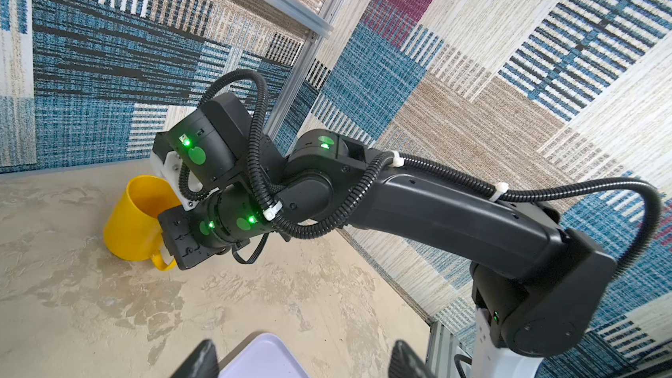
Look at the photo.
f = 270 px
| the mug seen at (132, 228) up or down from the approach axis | down |
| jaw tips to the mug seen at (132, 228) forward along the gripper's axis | 236 mm |
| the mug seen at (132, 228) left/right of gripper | left |
